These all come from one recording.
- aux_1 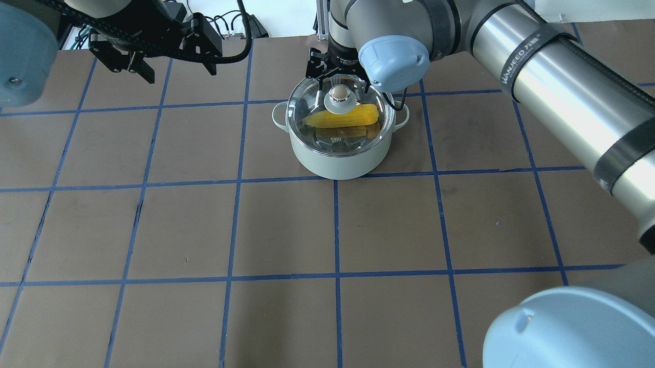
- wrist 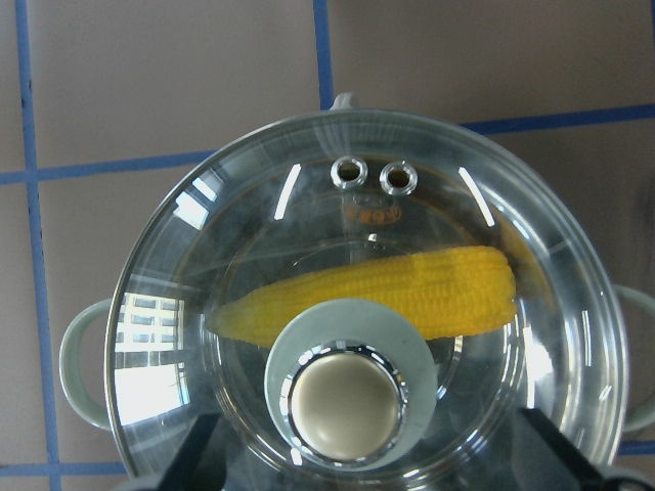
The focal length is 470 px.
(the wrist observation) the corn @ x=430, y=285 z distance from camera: 257 millimetres
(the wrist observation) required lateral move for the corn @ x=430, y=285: right
